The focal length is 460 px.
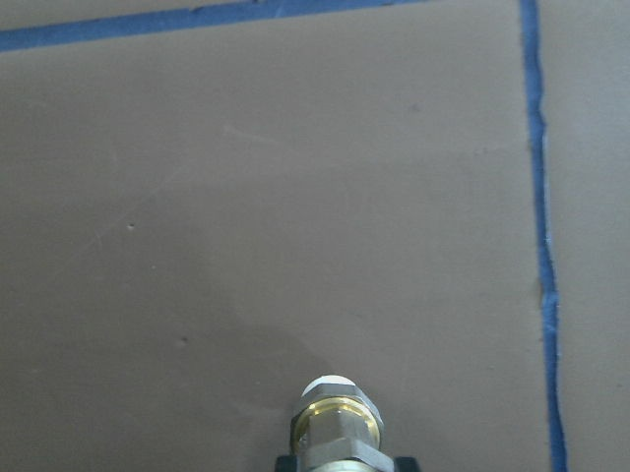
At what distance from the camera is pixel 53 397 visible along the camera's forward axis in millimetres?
239

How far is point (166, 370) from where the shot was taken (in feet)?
0.790

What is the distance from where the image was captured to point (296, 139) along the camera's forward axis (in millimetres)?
233

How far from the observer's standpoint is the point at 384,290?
242 millimetres

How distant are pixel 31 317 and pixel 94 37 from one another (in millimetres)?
144

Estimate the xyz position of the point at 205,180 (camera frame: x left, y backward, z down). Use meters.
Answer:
(0.056, -0.233, -0.030)

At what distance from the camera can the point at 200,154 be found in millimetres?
231

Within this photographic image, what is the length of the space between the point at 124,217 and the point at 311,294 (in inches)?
4.07

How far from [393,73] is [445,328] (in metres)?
0.137

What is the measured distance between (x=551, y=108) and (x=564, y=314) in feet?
0.361

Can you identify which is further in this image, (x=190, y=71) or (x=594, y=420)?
(x=594, y=420)

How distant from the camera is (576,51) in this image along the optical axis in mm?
235

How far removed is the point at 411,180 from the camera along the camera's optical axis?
23.8cm

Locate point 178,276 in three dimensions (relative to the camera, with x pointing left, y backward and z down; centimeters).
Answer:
(7.1, -23.7, 2.0)

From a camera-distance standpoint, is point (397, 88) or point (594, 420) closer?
point (397, 88)

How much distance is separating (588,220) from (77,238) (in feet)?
0.876

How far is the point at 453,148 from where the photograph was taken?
237 mm

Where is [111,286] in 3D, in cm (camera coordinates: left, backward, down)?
(10.5, -23.5, 2.5)

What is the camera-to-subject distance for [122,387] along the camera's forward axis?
24.0cm

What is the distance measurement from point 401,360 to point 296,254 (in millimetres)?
80
